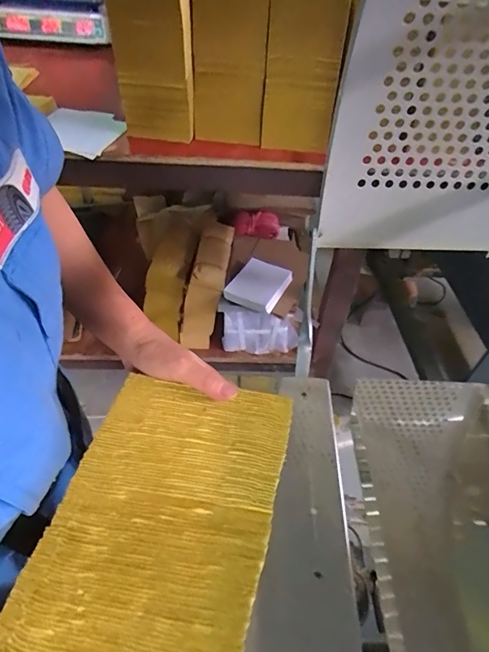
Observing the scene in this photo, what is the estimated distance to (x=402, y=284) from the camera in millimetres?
1515

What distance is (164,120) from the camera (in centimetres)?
69.3

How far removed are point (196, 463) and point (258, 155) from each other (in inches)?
22.20

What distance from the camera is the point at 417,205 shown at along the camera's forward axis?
0.62 m

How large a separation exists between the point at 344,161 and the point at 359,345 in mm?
1117

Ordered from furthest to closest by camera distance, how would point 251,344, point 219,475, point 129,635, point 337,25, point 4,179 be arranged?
1. point 251,344
2. point 337,25
3. point 219,475
4. point 129,635
5. point 4,179

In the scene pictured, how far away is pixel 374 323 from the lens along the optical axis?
157.9cm

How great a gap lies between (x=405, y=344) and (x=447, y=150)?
1034 millimetres

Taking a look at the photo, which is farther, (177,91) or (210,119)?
(210,119)

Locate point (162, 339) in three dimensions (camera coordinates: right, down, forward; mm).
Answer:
(-79, 13, 408)

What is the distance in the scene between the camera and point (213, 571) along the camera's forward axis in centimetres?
30.1

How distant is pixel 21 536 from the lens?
351 millimetres

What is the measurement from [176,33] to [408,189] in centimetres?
40.4

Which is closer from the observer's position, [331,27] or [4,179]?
[4,179]

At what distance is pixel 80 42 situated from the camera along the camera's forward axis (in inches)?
40.84

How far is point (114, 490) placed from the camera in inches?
13.10

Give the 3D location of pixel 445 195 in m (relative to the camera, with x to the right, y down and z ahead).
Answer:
(0.283, -0.183, 0.595)

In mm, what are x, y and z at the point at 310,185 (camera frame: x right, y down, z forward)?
(112, -240, 721)

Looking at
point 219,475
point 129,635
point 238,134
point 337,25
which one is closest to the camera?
point 129,635

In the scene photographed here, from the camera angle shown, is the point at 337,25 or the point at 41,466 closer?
the point at 41,466

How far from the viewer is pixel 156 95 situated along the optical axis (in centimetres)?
67.1

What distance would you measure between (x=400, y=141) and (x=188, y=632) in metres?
0.57

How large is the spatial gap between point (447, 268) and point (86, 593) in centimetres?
125.4
